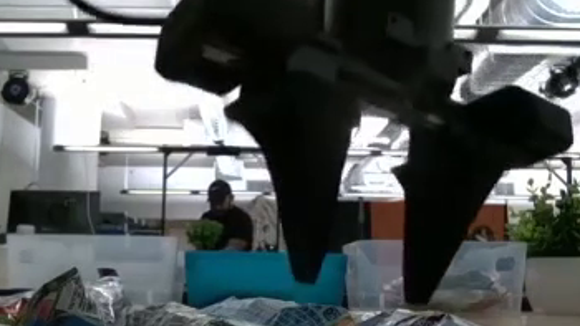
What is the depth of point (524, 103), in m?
0.24
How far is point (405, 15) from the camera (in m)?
0.21
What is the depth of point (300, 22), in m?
0.18
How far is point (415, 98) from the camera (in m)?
0.23
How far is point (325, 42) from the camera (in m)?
0.19
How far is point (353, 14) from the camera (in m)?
0.22
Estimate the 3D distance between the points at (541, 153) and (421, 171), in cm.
5.3
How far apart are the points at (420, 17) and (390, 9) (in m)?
0.02
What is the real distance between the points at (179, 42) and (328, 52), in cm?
5.4
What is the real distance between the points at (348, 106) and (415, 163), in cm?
8.2
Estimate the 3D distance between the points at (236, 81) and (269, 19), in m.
0.06
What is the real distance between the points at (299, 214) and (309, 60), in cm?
5.6
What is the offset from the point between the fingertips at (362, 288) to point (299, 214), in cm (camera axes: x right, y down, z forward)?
-2.8, -3.0, -1.8
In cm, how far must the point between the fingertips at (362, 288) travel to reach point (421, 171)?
6.9
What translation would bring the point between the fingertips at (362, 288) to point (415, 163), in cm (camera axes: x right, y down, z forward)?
3.3, -5.7, 3.5
